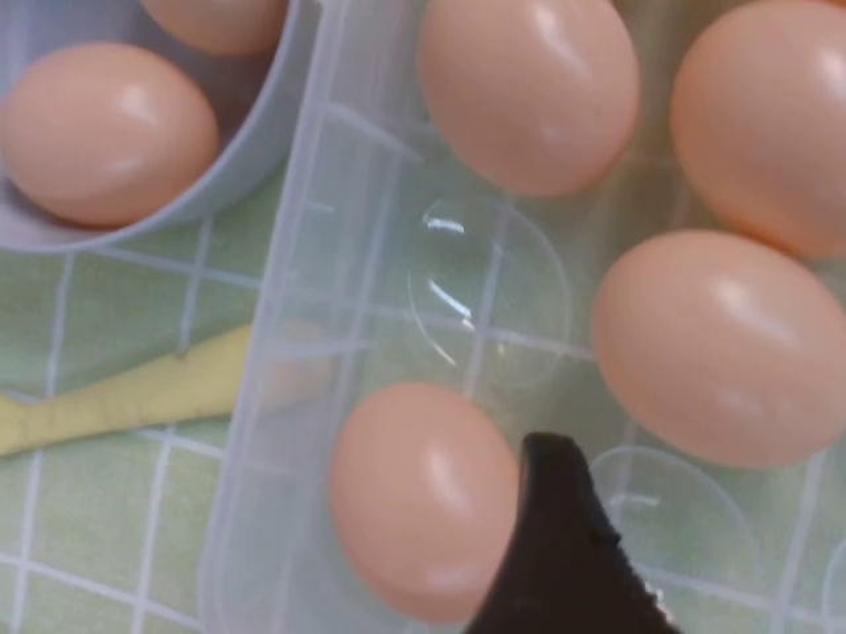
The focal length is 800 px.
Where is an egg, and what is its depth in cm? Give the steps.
Position in the image: (424, 476)
Endpoints: (390, 605), (451, 391)
Size in the image = sqrt((451 - 390)^2 + (605 - 391)^2) = 223 px
Real size: about 4.7 cm
Depth = focal length * real size / size in the image = 800 * 4.7 / 223 = 16.9 cm
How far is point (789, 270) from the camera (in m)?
0.150
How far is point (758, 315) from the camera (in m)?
0.144
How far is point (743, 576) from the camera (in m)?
0.185
